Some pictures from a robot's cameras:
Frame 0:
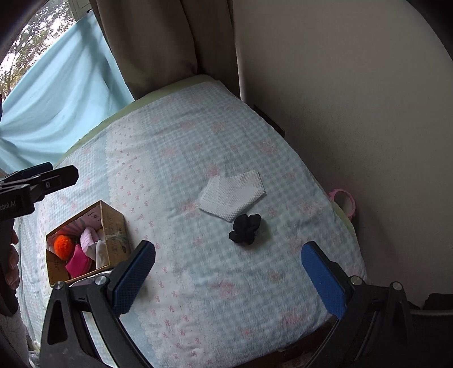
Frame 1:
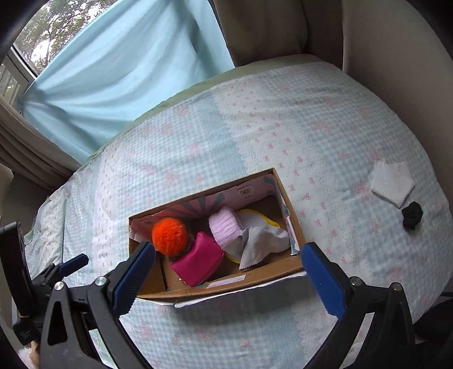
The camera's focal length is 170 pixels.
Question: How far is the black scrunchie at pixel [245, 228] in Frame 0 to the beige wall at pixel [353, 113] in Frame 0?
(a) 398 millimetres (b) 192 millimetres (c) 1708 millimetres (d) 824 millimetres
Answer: (a)

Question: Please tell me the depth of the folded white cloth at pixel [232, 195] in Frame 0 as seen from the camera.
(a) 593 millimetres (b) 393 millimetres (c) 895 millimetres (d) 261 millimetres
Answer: (b)

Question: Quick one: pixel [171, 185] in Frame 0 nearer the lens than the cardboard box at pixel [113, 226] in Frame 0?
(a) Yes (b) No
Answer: (b)

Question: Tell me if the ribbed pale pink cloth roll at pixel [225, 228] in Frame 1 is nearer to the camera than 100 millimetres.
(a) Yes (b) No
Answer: (b)

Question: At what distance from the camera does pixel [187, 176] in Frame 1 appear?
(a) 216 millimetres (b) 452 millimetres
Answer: (b)

